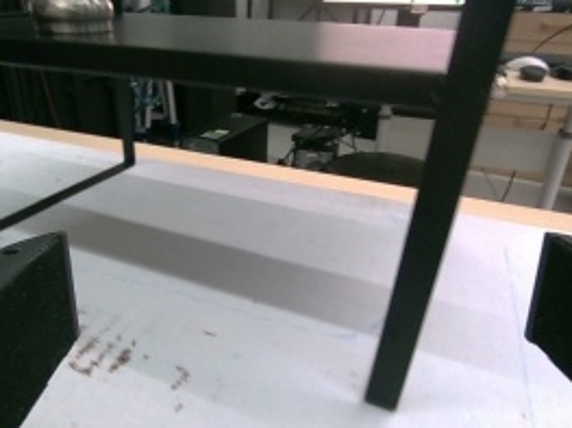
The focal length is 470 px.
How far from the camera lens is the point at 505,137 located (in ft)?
5.612

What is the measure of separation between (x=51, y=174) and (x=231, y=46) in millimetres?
321

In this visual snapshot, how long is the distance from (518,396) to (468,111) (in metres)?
0.150

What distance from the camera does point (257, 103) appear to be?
316.5 cm

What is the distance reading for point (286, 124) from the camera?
3101mm

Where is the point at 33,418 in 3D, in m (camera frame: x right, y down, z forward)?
(-0.110, 0.089, 0.197)

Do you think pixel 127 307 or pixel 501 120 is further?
pixel 501 120

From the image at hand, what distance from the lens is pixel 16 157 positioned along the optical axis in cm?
48.8

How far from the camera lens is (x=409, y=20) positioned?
159.1cm

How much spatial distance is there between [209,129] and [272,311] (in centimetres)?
154.2

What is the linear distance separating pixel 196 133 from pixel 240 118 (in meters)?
0.286

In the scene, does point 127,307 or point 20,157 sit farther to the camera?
point 20,157

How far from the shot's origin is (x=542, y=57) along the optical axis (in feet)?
4.882

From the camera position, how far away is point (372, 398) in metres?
0.216

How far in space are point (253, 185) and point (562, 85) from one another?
1058 mm

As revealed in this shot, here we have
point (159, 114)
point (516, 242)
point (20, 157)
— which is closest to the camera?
point (516, 242)

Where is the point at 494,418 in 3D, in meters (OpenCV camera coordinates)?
(0.093, 0.092, 0.216)

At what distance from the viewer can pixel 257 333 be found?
0.844 ft

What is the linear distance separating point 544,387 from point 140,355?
0.200m

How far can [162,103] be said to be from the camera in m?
2.391

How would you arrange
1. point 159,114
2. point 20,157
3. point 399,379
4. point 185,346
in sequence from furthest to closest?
point 159,114, point 20,157, point 185,346, point 399,379

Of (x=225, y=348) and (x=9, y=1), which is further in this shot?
(x=9, y=1)

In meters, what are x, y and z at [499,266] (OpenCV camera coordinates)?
(0.147, 0.037, 0.337)
